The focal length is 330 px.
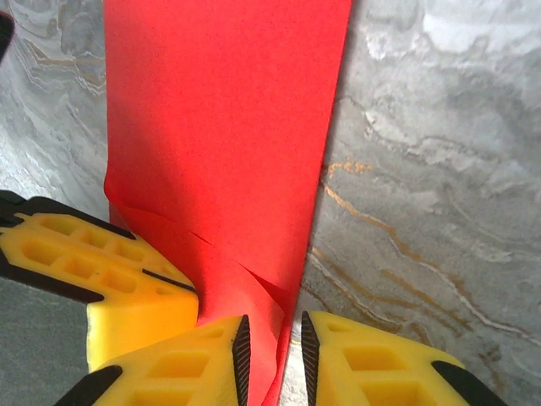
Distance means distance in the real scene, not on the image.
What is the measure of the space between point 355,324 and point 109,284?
7.6cm

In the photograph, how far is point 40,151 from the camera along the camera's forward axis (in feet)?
0.555

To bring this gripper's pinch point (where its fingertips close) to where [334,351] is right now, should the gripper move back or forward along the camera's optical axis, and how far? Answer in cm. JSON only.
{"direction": "back", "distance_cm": 2.5}

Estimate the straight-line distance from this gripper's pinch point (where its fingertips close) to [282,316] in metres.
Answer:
0.008

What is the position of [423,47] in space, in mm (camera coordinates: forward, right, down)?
(67, 31, -32)

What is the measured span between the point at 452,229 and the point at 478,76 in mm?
31

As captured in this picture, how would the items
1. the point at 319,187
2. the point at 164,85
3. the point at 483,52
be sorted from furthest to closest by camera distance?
the point at 164,85
the point at 319,187
the point at 483,52

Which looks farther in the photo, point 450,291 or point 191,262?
point 191,262

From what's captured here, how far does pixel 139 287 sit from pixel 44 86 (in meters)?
0.115

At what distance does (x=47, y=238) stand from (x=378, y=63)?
0.108 meters

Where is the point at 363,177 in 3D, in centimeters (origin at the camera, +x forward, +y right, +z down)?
(8.0, 2.2, -0.6)

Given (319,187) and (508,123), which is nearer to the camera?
(508,123)

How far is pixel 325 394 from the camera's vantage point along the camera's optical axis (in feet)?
0.219

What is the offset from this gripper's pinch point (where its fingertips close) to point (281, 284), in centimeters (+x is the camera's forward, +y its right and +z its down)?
(0.6, 0.2, -1.1)

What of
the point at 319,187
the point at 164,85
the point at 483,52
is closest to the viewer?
the point at 483,52

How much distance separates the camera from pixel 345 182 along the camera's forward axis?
0.083 meters

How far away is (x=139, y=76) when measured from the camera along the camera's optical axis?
114 mm

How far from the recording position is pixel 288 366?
0.349 feet

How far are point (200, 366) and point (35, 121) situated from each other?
0.526 feet

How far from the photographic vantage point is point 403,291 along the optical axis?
0.263ft

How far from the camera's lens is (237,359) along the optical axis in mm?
79

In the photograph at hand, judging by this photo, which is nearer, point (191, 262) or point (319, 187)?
point (319, 187)

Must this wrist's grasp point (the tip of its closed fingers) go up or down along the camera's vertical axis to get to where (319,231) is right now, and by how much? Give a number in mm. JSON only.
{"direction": "up", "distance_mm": 28}

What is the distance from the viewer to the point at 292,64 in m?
0.083

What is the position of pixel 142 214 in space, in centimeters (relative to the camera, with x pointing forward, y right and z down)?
(13.1, -5.1, 0.4)

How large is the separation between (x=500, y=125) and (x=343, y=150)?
3.2 cm

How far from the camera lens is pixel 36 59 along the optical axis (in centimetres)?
15.2
